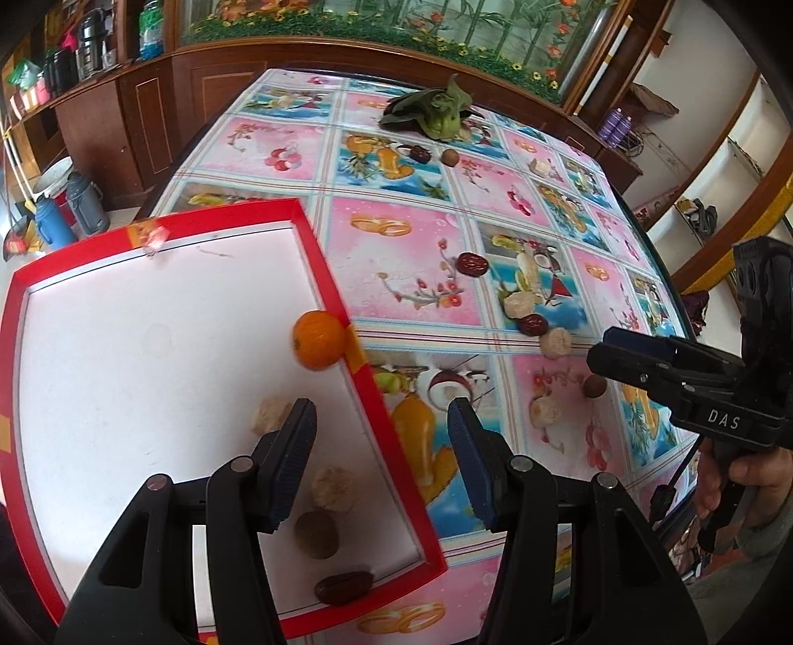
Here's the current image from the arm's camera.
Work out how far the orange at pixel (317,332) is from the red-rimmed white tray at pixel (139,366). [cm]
The distance is about 11.7 cm.
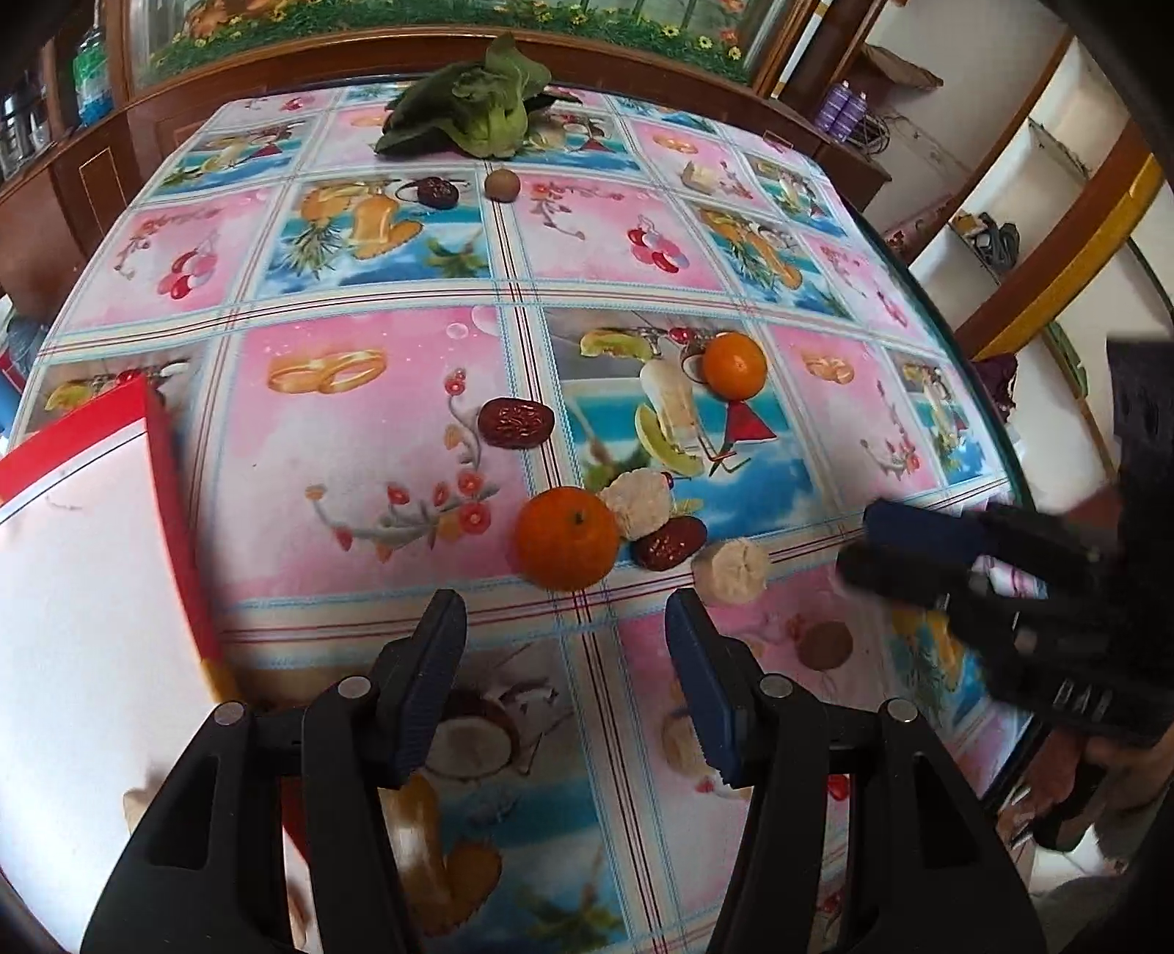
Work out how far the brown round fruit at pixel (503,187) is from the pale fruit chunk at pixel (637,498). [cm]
The distance is about 21.3 cm.
